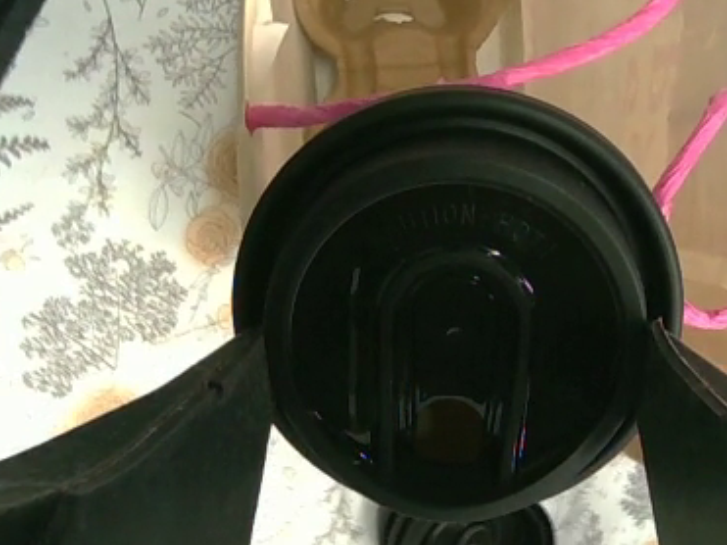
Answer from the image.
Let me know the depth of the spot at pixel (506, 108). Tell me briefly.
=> 0.137 m or so.
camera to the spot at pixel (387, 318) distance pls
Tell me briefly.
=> Looks like 0.141 m.
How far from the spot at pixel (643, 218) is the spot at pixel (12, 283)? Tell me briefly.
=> About 0.318 m apart.
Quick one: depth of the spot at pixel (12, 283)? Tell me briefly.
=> About 0.375 m.
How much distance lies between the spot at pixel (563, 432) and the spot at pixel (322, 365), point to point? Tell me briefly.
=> Estimated: 0.048 m.
